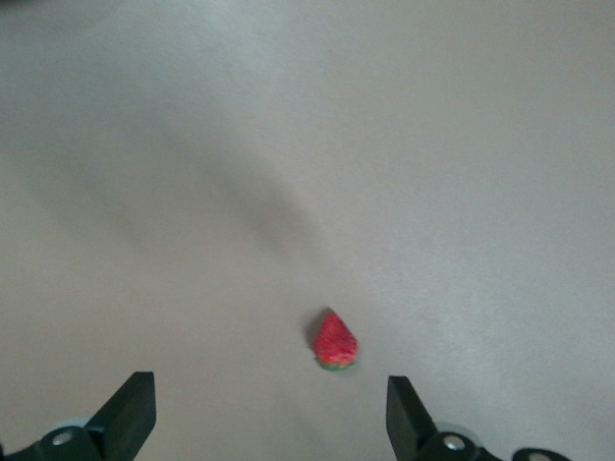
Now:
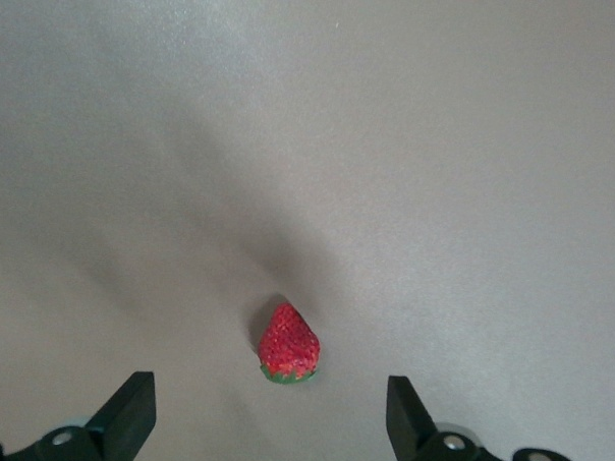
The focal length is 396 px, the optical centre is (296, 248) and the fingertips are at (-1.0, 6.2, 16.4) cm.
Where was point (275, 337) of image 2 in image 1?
[326, 337]
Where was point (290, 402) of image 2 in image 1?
[335, 385]
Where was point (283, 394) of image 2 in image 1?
[330, 379]
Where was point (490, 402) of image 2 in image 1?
[486, 389]
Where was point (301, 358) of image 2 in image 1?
[344, 353]
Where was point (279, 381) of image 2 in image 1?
[328, 368]
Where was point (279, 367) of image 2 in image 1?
[329, 359]
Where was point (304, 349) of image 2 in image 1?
[347, 346]
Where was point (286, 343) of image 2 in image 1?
[334, 342]
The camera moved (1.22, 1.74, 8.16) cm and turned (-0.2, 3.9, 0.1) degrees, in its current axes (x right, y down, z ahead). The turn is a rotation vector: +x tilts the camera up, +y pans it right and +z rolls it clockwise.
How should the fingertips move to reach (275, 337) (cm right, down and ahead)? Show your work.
Match in image 1: (326, 337)
Lens distortion: small
Corrected for the turn = (326, 337) rotated by (0.2, -3.9, -0.1) degrees = (299, 335)
Parallax in x = 299 − 275 = 24 px
Pixels from centre = 299 − 296 = 3 px
Depth = (focal length × move right − pixels from centre × move ahead) ÷ parallax = (396 × 1.22 − 3 × 8.16) ÷ 24 = (483.12 − 24.48) ÷ 24 = 458.64 ÷ 24 = 19.1 cm
Right of the camera = (x − centre x) × depth ÷ focal length = (275 − 296) × 19.1 ÷ 396 = -1.0 cm
Down from the camera = (y − centre y) × depth ÷ focal length = (337 − 248) × 19.1 ÷ 396 = 4.3 cm
From the fingertips = (right, down, depth) − fingertips = (-1.0, 4.3, 19.1) − (-1.0, 6.2, 16.4) = (0.0, -1.9, 2.7) cm
Between the fingers? no
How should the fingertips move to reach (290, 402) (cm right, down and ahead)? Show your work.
Match in image 1: (335, 385)
Lens distortion: small
Corrected for the turn = (335, 385) rotated by (0.2, -3.9, -0.1) degrees = (308, 383)
Parallax in y = 383 − 402 = -19 px
Pixels from centre = 383 − 248 = 135 px
Depth = (focal length × move down − pixels from centre × move ahead) ÷ parallax = (396 × 1.74 − 135 × 8.16) ÷ (-19) = (689.04 − 1101.6) ÷ (-19) = -412.56 ÷ (-19) = 21.7 cm
Right of the camera = (x − centre x) × depth ÷ focal length = (290 − 296) × 21.7 ÷ 396 = -0.3 cm
Down from the camera = (y − centre y) × depth ÷ focal length = (402 − 248) × 21.7 ÷ 396 = 8.4 cm
From the fingertips = (right, down, depth) − fingertips = (-0.3, 8.4, 21.7) − (-1.0, 6.2, 16.4) = (0.7, 2.2, 5.3) cm
Between the fingers? no
